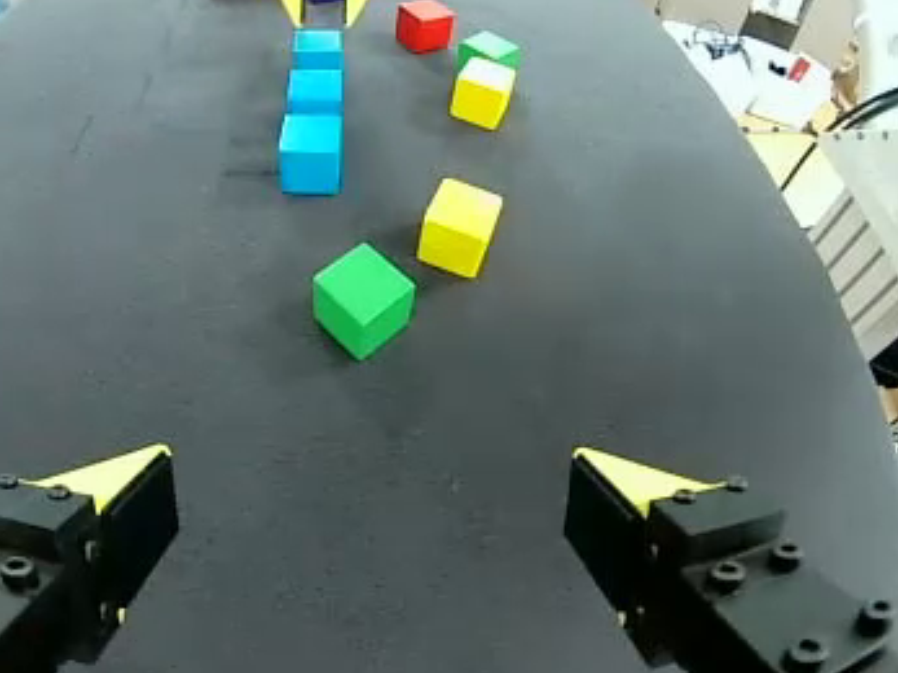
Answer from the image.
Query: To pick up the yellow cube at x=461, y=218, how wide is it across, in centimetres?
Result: 3.1 cm, roughly.
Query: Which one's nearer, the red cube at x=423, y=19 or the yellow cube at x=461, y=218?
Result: Going with the yellow cube.
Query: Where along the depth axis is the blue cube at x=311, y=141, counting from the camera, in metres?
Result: 0.272 m.
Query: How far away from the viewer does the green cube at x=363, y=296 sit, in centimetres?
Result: Estimated at 21.7 cm.
